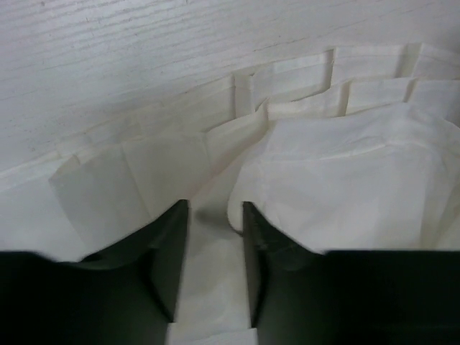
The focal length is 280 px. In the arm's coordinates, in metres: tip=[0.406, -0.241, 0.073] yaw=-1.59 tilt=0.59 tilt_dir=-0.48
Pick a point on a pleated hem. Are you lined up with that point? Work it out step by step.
Pleated hem: at (287, 79)
Spot straight below the gripper: (197, 176)
Error right in the picture ≈ 0.065 m
Error up in the picture ≈ 0.061 m
Picture right, in the arm's axes = (cos(yaw), sin(yaw)) = (cos(-1.59), sin(-1.59)) = (-0.019, -1.000)
Picture up, in the arm's axes = (-sin(yaw), cos(yaw)) = (1.000, -0.019)
Move = error right × picture right + error up × picture up = 0.065 × (-0.019, -1.000) + 0.061 × (1.000, -0.019) = (0.060, -0.066) m
Goal = tip + move = (0.406, -0.241) + (0.060, -0.066) = (0.466, -0.307) m
Distance to move = √(0.060² + (-0.066)²) = 0.089 m
Lined up (within 0.02 m)? 0.089 ≥ 0.02, so no
